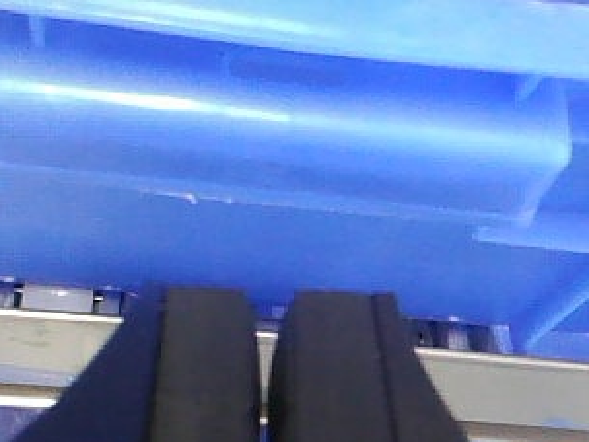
The camera's distance to the point at (304, 343) comes out to 109mm.
The distance from the camera to the point at (512, 300) is 299mm.
Of the two, the point at (2, 363) and the point at (208, 39), the one nearest the camera is the point at (208, 39).
From the viewpoint of this photo, the point at (16, 94) is 179mm away.
